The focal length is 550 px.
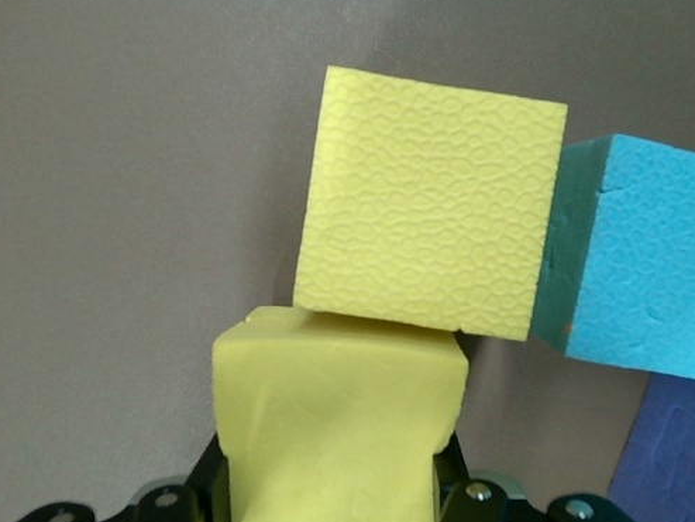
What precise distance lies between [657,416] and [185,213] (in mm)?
178

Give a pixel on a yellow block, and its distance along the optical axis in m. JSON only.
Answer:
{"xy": [339, 443], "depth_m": 0.127}

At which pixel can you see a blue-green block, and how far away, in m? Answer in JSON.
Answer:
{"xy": [678, 267], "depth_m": 0.129}

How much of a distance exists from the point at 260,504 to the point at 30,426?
12.3 cm

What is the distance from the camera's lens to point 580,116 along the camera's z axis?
18.9 cm

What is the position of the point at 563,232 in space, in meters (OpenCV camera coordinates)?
(0.057, -0.008, 0.141)

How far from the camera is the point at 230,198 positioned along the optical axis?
7.69 inches

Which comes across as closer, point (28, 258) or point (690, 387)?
point (690, 387)

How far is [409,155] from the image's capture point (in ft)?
0.42

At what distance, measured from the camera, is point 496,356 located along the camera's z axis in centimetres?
19.6

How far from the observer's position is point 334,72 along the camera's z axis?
127mm

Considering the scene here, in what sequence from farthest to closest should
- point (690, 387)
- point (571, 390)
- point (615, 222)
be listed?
point (571, 390)
point (690, 387)
point (615, 222)

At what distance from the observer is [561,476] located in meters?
0.20

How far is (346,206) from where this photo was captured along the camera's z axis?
130mm

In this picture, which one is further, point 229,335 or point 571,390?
point 571,390

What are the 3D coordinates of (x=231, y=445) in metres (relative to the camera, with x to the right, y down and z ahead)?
(-0.027, 0.043, 0.130)

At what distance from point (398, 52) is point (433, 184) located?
0.08 m

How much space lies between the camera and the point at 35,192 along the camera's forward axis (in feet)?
0.65

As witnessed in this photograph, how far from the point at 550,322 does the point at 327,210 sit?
0.217ft
